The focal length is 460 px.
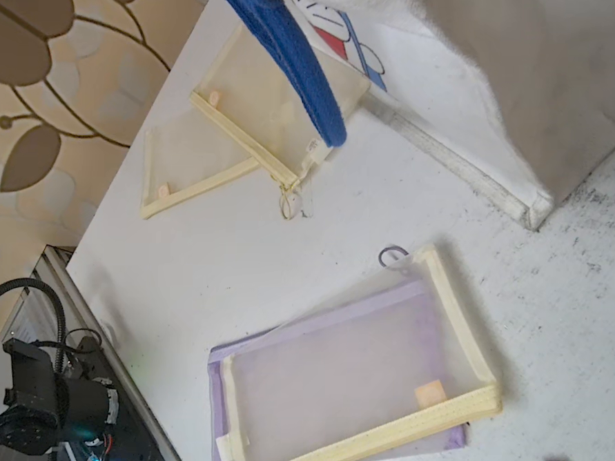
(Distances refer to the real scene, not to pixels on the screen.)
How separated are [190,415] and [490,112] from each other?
380 millimetres

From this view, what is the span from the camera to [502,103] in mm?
232

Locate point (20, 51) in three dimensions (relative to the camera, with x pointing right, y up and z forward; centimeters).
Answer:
(-39.0, 22.4, 61.8)

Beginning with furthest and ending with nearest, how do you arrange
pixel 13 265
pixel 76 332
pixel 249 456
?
pixel 13 265 > pixel 76 332 > pixel 249 456

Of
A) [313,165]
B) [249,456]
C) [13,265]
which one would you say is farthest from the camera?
[13,265]

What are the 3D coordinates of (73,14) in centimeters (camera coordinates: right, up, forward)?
(-32.7, 27.8, 64.5)

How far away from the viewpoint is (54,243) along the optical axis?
2.486 feet

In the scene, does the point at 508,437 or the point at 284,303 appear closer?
the point at 508,437

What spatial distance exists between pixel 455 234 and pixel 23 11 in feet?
1.992

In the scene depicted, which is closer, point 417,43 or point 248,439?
point 417,43

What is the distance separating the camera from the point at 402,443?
1.071 feet

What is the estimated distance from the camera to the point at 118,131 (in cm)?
75.2

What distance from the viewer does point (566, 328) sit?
0.303 meters

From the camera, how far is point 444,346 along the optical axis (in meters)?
0.333

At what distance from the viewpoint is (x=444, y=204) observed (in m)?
0.371

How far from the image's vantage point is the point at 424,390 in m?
0.330

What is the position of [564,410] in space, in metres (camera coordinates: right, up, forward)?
(0.156, -0.104, 0.289)

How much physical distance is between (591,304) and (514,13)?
175 millimetres

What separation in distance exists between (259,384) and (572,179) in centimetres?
28.3

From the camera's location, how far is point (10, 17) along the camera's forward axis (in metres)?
0.596

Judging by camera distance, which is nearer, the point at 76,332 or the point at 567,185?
the point at 567,185

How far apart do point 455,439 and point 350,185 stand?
21.0 cm

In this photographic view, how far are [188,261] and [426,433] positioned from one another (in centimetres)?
31.6
